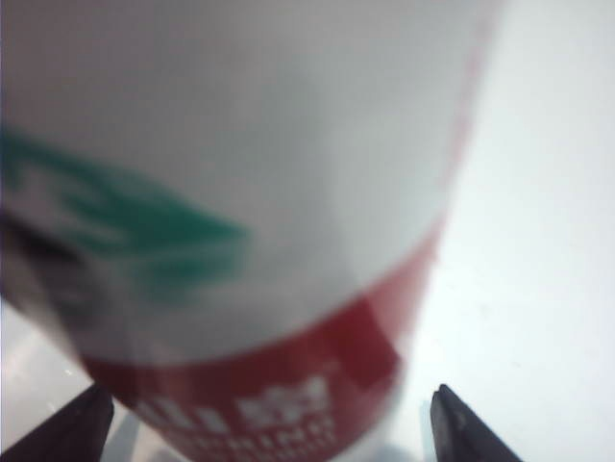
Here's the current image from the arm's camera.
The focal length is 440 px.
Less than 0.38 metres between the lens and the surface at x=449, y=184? Yes
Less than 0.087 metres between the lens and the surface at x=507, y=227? No
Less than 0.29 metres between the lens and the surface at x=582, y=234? Yes
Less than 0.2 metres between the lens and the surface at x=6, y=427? Yes
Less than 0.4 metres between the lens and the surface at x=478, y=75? Yes
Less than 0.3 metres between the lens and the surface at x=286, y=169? Yes
